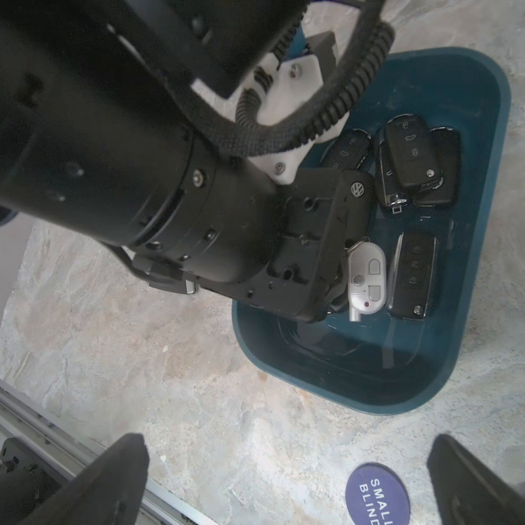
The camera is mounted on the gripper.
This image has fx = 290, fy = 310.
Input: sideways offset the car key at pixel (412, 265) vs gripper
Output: For the car key at pixel (412, 265): 3.9 inches to the right.
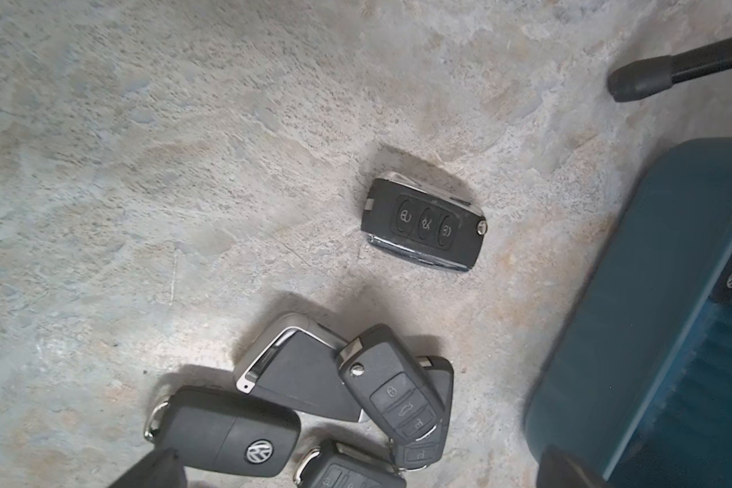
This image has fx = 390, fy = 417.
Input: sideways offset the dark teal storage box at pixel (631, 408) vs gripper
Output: For the dark teal storage box at pixel (631, 408): 5.5 inches to the right.
